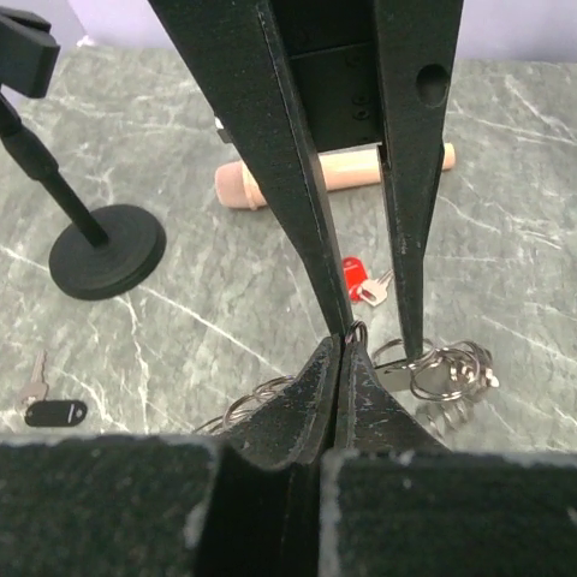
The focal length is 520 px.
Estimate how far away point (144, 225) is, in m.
0.51
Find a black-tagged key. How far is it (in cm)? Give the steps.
Pixel: (47, 414)
Edges: (25, 414), (85, 414)
Size in pixels = 85 - 25 = 60 px
Real size ≈ 4.9 cm
Distance from the camera = focal length · real size / size in pixels = 520 · 4.9 / 60 = 42.5 cm
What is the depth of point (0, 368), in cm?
44.5
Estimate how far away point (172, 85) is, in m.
0.66
